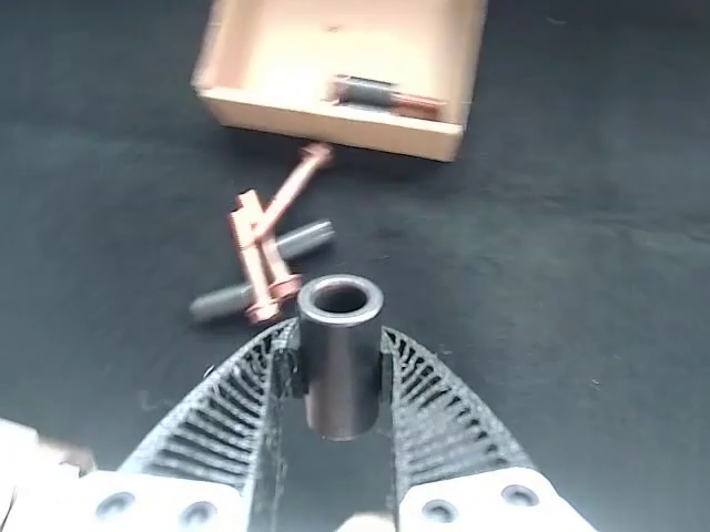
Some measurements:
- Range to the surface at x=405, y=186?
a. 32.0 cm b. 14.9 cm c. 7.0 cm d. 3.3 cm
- a. 32.0 cm
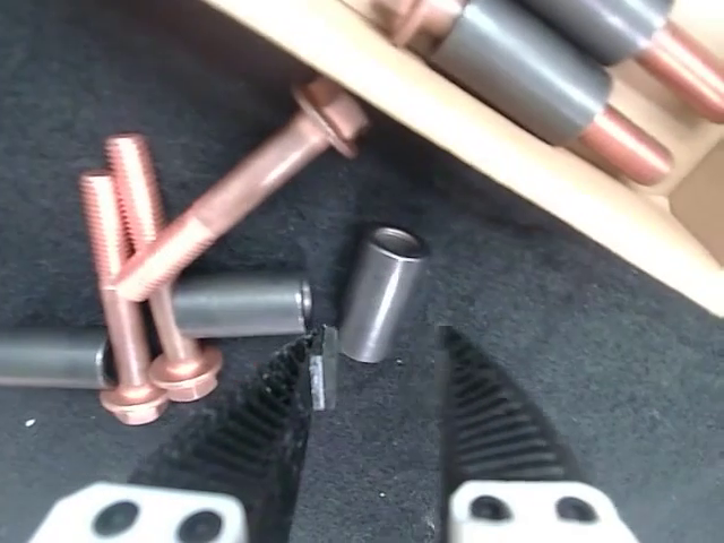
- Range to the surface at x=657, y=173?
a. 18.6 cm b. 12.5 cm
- b. 12.5 cm
